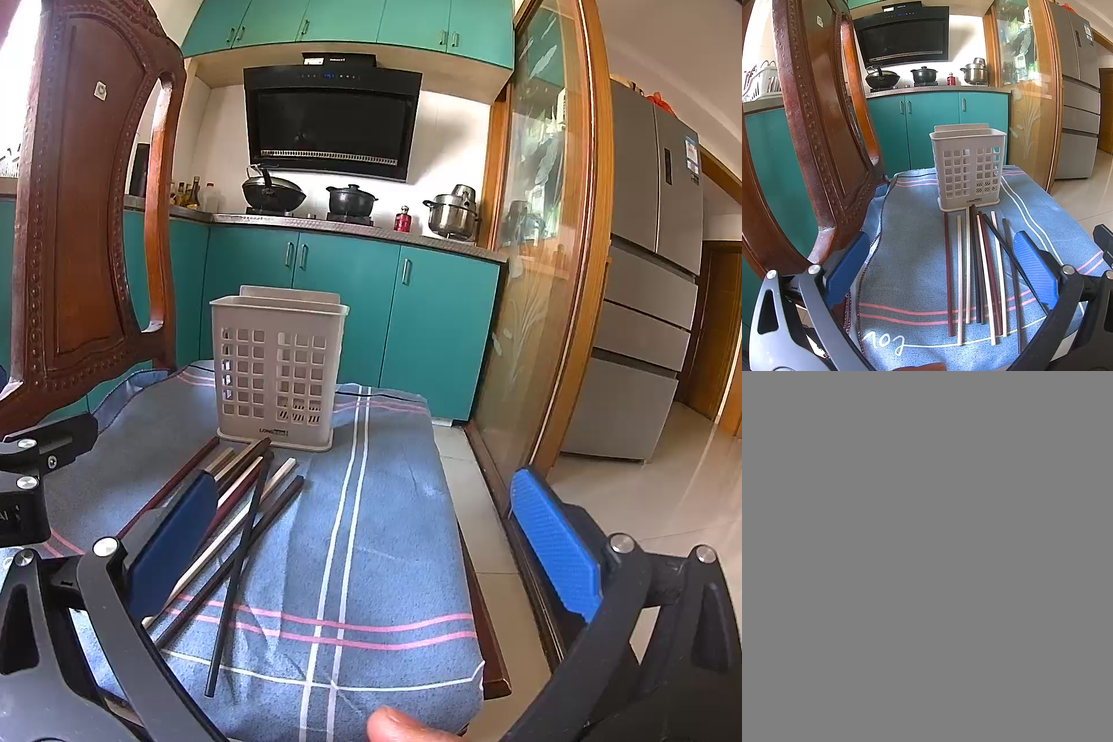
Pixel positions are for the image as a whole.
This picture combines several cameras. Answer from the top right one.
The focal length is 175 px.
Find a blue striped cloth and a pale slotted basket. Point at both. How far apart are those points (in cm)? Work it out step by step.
Blue striped cloth: at (908, 256), depth ≈ 24.2 cm
Pale slotted basket: at (968, 168), depth ≈ 32.5 cm
Gap in the image plane ≈ 17.1 cm
Depth gap = 32.5 - 24.2 = 8.3 cm
Total distance = √(gap in the image plane² + depth gap²) = √(17.1² + 8.3²) = 19.0 cm
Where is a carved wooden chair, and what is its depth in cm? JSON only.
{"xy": [813, 136], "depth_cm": 15.1}
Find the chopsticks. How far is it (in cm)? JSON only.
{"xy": [977, 271], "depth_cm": 20.7}
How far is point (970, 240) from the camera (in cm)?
26.8
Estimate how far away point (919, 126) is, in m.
1.306
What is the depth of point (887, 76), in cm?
124.0
